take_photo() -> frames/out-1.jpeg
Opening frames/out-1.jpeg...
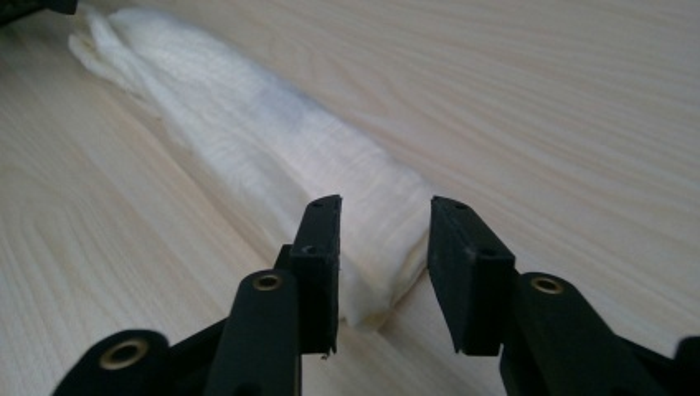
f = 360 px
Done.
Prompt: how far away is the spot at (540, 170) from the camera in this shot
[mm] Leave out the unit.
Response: 172

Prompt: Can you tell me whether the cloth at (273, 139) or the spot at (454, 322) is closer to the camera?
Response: spot at (454, 322)

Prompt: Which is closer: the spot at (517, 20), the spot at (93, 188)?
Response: spot at (93, 188)

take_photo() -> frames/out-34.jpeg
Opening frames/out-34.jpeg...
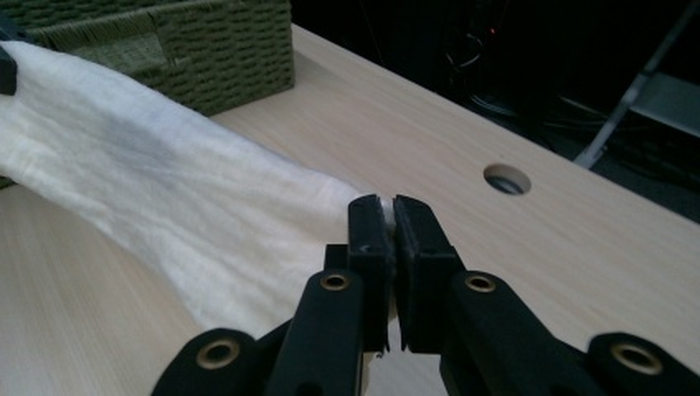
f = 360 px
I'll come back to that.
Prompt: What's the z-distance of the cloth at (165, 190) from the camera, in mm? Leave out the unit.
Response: 137

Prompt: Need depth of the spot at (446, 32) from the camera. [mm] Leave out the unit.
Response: 1337

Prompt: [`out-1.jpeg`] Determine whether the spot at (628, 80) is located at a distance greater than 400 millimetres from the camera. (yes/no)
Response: no

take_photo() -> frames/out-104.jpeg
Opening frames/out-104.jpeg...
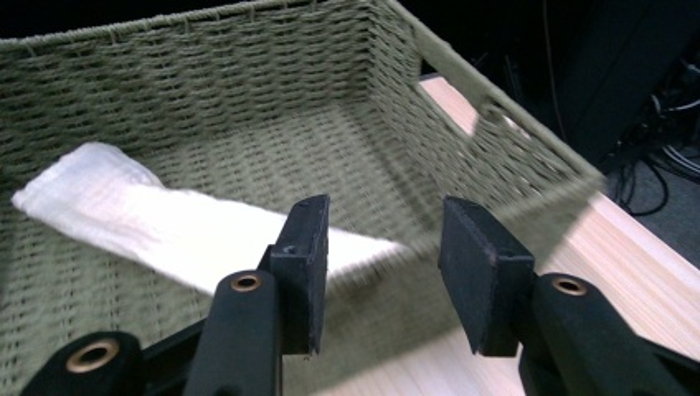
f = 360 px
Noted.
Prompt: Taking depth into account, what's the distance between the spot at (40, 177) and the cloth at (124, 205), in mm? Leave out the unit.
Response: 72

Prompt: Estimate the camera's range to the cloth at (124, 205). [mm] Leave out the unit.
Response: 264

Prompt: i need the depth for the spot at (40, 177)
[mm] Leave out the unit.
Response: 271

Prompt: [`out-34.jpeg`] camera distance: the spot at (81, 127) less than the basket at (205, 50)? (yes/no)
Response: yes

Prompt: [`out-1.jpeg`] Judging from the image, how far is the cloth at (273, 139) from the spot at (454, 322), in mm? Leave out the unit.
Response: 132

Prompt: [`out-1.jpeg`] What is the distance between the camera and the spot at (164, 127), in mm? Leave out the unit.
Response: 215

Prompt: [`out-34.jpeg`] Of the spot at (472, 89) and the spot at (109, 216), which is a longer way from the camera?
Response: spot at (472, 89)

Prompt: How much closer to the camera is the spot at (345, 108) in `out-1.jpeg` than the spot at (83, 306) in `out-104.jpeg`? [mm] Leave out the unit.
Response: 33

